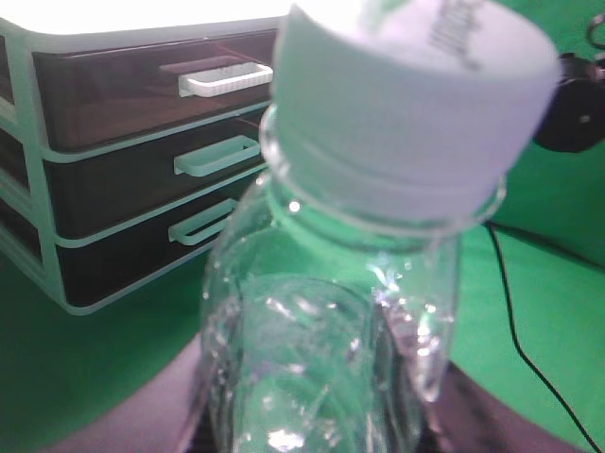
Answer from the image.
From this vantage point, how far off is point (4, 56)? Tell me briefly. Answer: The camera is 376 mm from point (4, 56).
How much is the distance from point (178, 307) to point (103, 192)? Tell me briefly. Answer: Looks like 160 mm.
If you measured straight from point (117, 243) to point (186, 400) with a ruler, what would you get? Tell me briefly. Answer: My estimate is 448 mm.
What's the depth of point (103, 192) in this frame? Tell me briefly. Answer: 439 mm, roughly.
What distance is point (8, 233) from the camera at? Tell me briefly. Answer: I'd estimate 537 mm.
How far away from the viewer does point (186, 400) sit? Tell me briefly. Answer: Estimated at 72 mm.
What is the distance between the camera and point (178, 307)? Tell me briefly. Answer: Somewhere near 526 mm.
